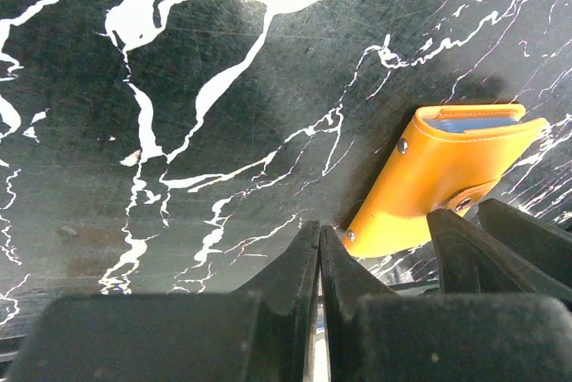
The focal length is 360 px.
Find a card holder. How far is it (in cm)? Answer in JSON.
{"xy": [445, 166], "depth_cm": 16.2}
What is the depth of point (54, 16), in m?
0.076
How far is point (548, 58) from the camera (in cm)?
15.7
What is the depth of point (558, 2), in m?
0.131
